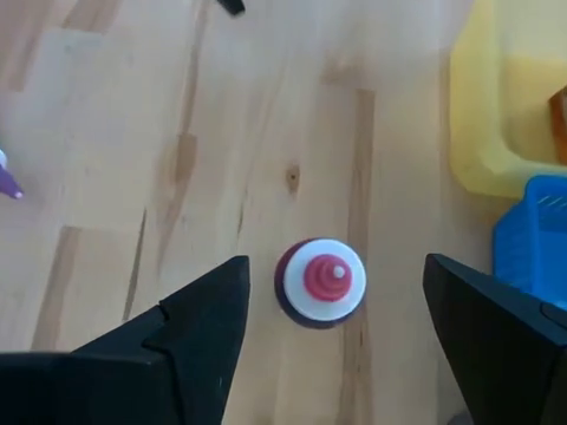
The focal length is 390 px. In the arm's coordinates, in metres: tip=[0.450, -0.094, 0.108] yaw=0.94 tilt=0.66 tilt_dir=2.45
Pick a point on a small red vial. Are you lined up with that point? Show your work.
Small red vial: pixel (323, 281)
Spot straight below the gripper: (341, 282)
Offset right in the image ≈ -0.006 m
Offset up in the image ≈ 0.001 m
Image right, in the arm's axes = (cos(yaw), sin(yaw)) = (cos(0.94), sin(0.94)) = (0.590, 0.808)
Image up, in the arm's axes = (-sin(yaw), cos(yaw)) = (-0.808, 0.590)
Move = offset right × image right + offset up × image up = -0.006 × (0.590, 0.808) + 0.001 × (-0.808, 0.590) = (-0.004, -0.004) m
New position = tip + move = (0.450, -0.094) + (-0.004, -0.004) = (0.446, -0.098) m
Distance to move = √((-0.004)² + (-0.004)²) = 0.006 m
Lined up (within 0.02 m)? 0.006 < 0.02, so yes
